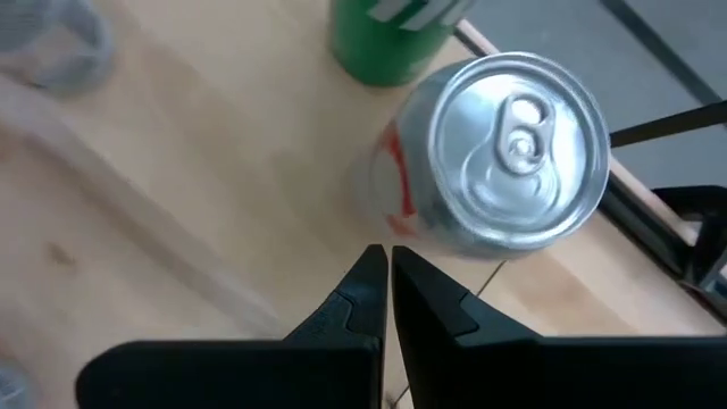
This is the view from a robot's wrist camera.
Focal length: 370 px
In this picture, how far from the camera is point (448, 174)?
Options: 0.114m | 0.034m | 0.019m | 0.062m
0.114m

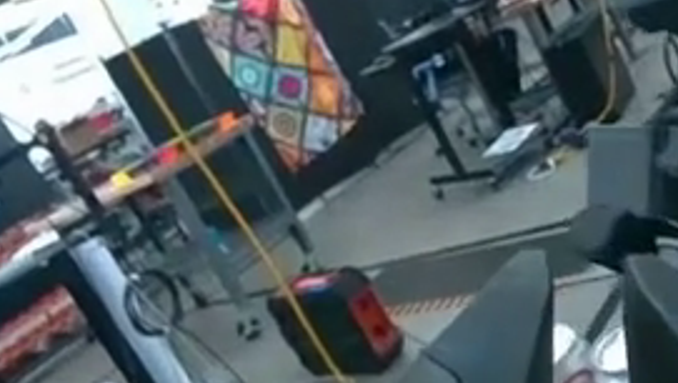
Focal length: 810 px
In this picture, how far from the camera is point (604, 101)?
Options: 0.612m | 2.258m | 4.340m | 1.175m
4.340m

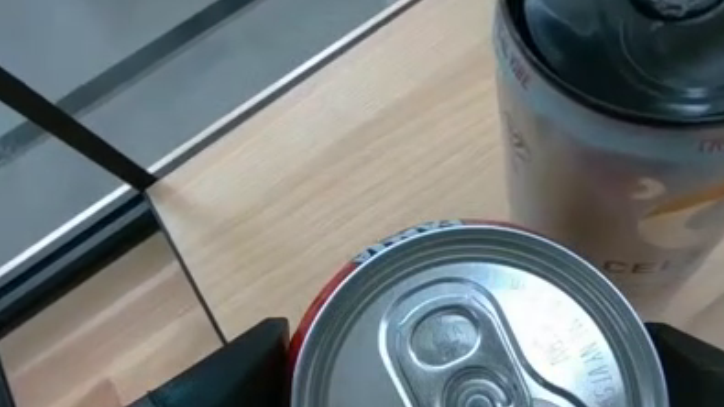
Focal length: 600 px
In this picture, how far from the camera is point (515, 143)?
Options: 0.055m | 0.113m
0.113m

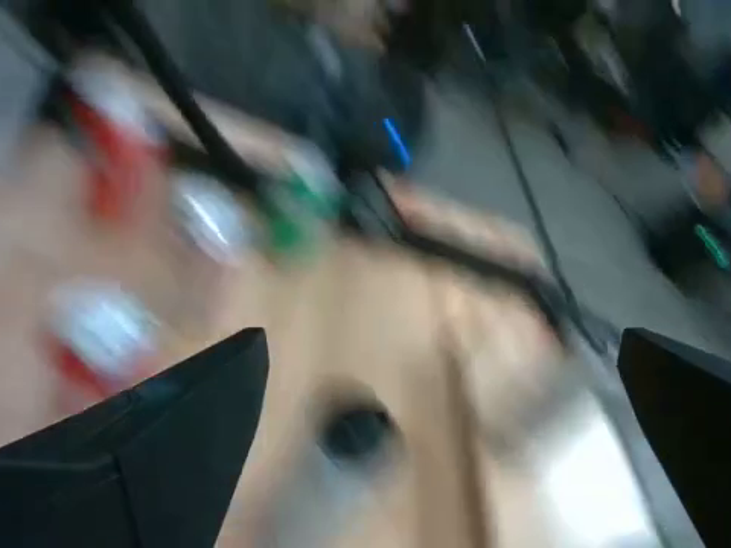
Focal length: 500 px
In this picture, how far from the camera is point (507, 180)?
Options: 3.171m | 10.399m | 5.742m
3.171m

